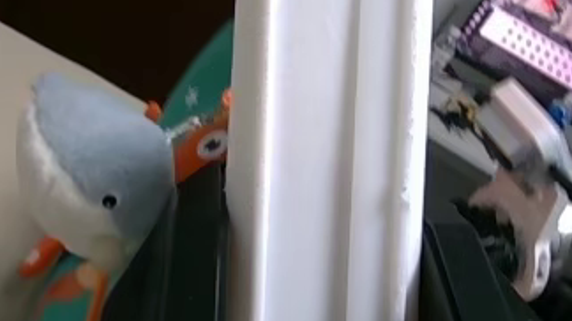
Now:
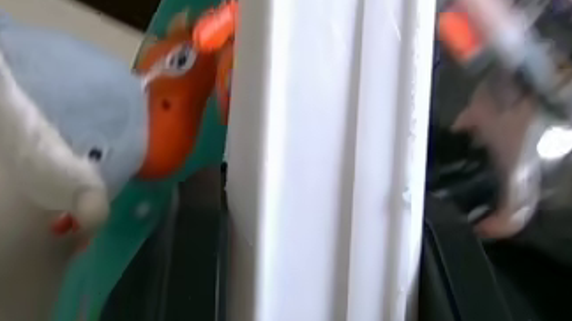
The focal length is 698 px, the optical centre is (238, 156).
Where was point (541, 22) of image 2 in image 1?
[452, 63]
